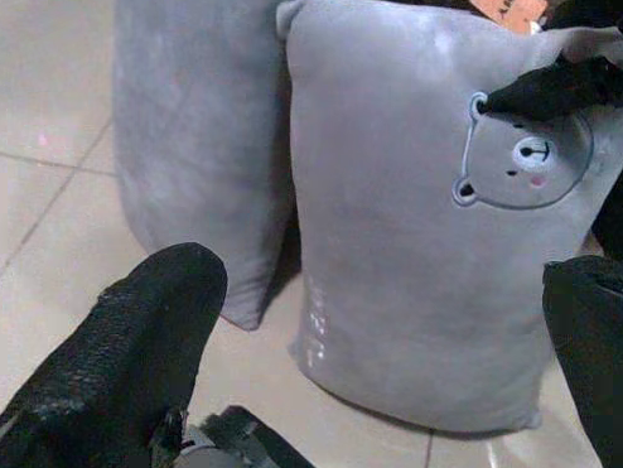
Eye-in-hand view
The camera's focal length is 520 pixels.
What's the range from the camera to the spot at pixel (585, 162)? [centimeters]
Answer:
~31 cm
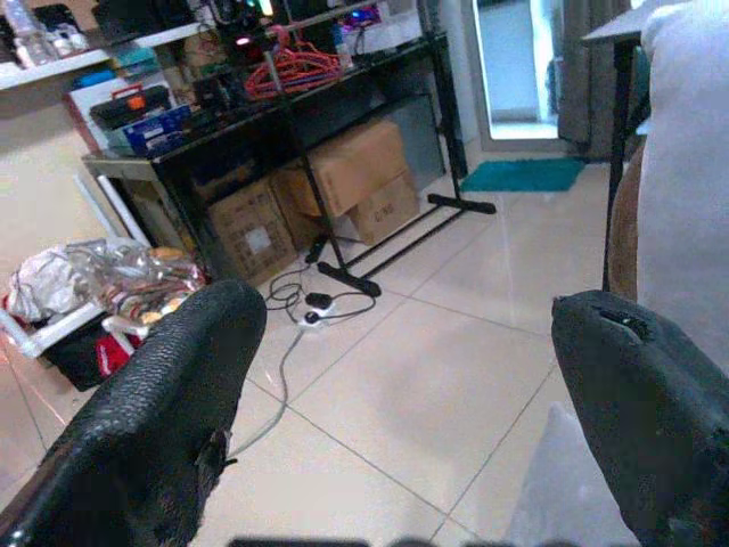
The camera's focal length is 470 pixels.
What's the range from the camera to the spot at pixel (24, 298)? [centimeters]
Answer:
~152 cm
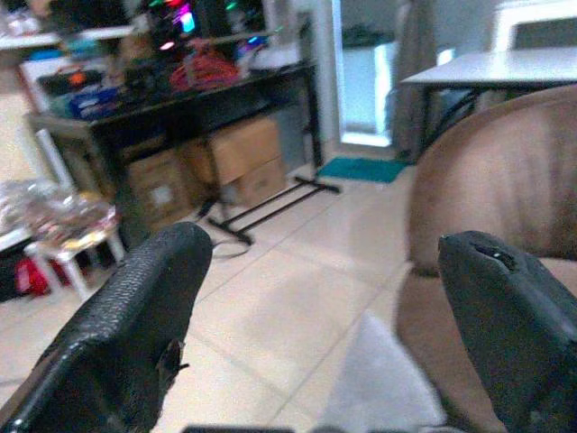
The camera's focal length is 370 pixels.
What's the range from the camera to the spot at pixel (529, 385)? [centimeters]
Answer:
~7 cm
